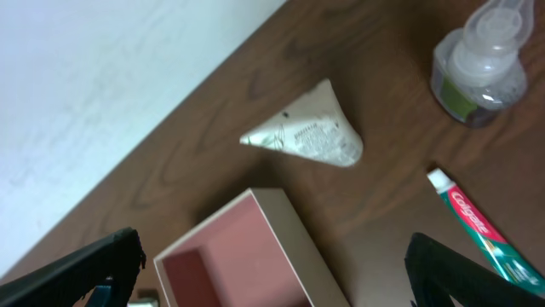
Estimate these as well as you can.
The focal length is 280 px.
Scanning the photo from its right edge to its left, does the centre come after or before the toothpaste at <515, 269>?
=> after
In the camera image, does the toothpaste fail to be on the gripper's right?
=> no
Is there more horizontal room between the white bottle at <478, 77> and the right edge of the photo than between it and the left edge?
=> no
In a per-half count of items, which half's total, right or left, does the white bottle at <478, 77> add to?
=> right
